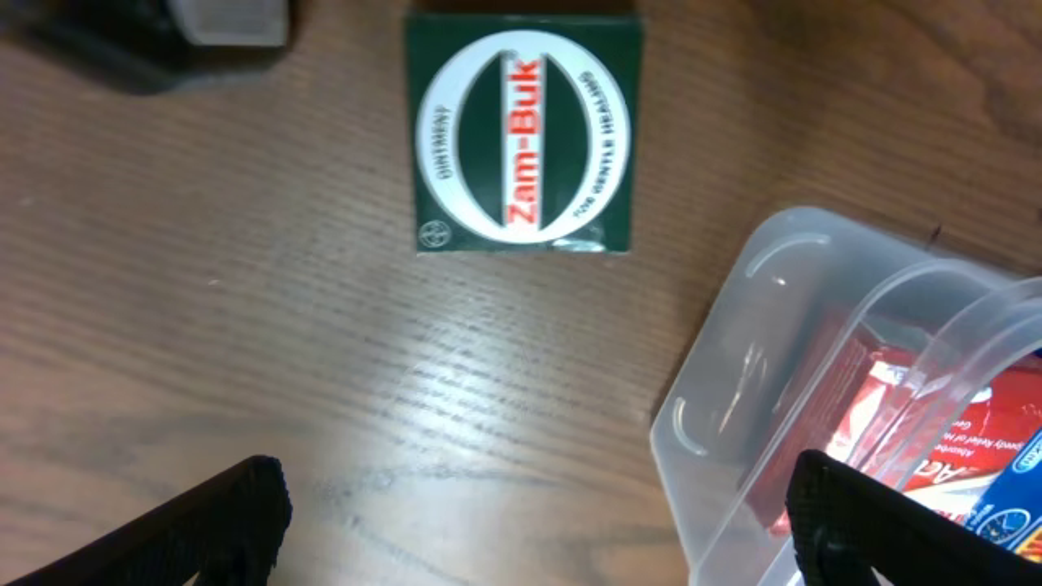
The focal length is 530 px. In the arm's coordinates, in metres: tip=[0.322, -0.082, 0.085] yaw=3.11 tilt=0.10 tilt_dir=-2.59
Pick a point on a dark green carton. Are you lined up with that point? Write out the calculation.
Dark green carton: pixel (523, 80)
Where the gripper would land: (501, 282)
Error right in the picture ~ 0.005 m
Error up in the picture ~ 0.066 m
Picture right, in the arm's axes = (cos(yaw), sin(yaw)) = (cos(3.11), sin(3.11)) = (-1.000, 0.032)
Picture up, in the arm's axes = (-sin(yaw), cos(yaw)) = (-0.032, -1.000)
Move = error right * picture right + error up * picture up = 0.005 * (-1.000, 0.032) + 0.066 * (-0.032, -1.000) = (-0.007, -0.066) m
Goal = tip + move = (0.322, -0.082) + (-0.007, -0.066) = (0.315, -0.148) m
Distance to move = sqrt((-0.007)**2 + (-0.066)**2) = 0.066 m
Lined up (within 0.02 m)? 0.066 >= 0.02, so no
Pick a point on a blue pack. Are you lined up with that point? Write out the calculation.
Blue pack: pixel (1003, 520)
Where the gripper would land: (501, 282)
Error right in the picture ~ 0.195 m
Error up in the picture ~ -0.092 m
Picture right, in the arm's axes = (cos(yaw), sin(yaw)) = (cos(3.11), sin(3.11)) = (-1.000, 0.032)
Picture up, in the arm's axes = (-sin(yaw), cos(yaw)) = (-0.032, -1.000)
Move = error right * picture right + error up * picture up = 0.195 * (-1.000, 0.032) + (-0.092) * (-0.032, -1.000) = (-0.192, 0.098) m
Goal = tip + move = (0.322, -0.082) + (-0.192, 0.098) = (0.130, 0.016) m
Distance to move = sqrt((-0.192)**2 + 0.098**2) = 0.216 m
Lined up (within 0.02 m)? 0.216 >= 0.02, so no
